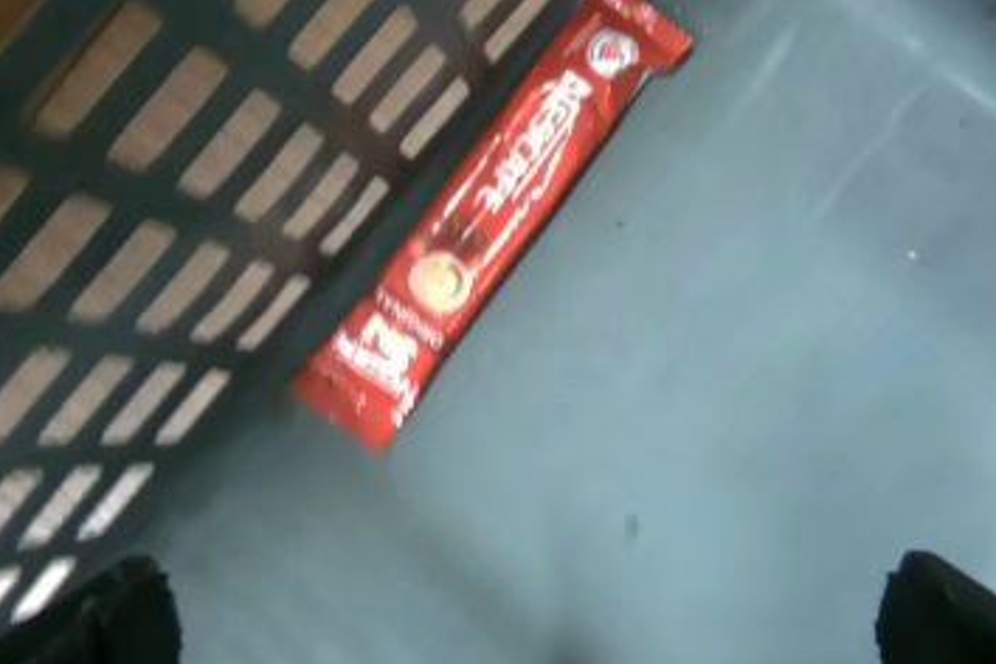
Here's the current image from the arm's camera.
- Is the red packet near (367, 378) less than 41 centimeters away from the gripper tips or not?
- yes
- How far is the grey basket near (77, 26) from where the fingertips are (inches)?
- 4.4 inches
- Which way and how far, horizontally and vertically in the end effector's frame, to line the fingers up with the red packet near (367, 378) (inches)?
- 1.9 inches to the left, 2.9 inches down
